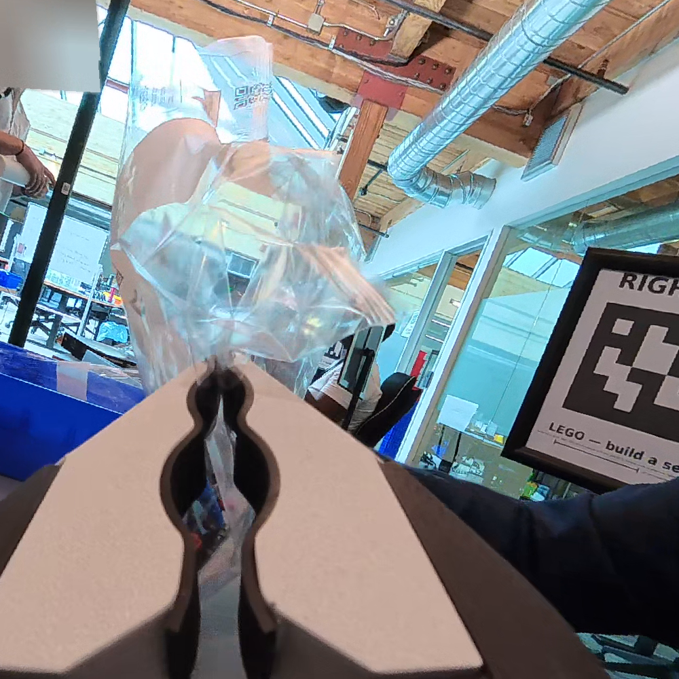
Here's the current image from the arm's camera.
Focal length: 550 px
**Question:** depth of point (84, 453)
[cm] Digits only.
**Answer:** 8.7

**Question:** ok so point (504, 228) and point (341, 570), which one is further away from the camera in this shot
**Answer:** point (504, 228)

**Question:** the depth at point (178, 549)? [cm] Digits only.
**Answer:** 7.1

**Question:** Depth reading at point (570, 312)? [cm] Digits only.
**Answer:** 86.4

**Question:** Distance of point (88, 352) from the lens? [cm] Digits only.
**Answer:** 161.4

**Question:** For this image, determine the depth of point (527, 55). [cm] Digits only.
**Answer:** 301.8

